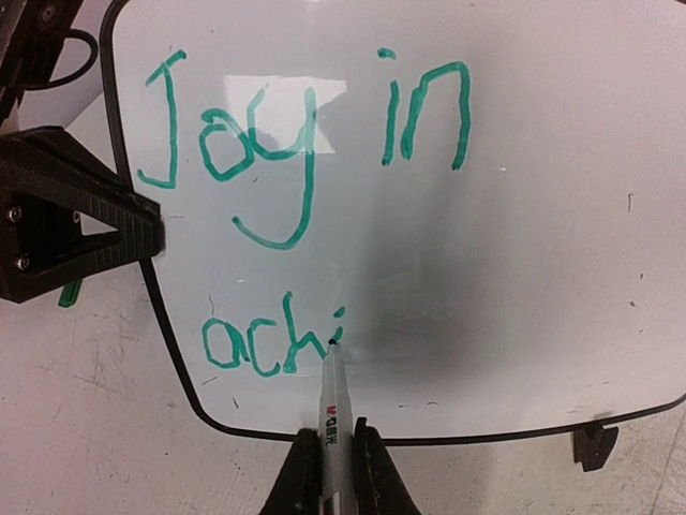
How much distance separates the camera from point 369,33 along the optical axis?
0.309ft

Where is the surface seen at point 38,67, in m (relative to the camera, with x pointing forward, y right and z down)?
(0.105, -0.124, -0.081)

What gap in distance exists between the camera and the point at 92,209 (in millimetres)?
115

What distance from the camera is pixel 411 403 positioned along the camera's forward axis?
0.523 ft

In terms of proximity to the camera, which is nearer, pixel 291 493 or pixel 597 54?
pixel 291 493

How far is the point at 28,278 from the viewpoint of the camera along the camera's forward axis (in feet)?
0.373

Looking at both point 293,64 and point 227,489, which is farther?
point 227,489

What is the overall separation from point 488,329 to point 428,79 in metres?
0.096

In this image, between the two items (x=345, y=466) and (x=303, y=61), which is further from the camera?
(x=303, y=61)

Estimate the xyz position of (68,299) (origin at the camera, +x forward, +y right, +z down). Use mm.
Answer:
(270, -239, 35)

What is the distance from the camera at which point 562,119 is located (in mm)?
98

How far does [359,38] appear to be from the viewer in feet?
0.312

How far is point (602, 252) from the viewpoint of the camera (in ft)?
0.382

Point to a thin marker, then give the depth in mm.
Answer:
(331, 392), 109 mm

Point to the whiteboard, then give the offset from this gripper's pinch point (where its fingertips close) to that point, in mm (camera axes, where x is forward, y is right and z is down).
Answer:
(536, 236), offset (24, 69, -60)

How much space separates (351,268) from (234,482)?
6.08 inches

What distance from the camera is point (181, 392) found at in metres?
0.221

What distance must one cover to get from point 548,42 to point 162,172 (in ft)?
0.451

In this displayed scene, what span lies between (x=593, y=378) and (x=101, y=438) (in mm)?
307
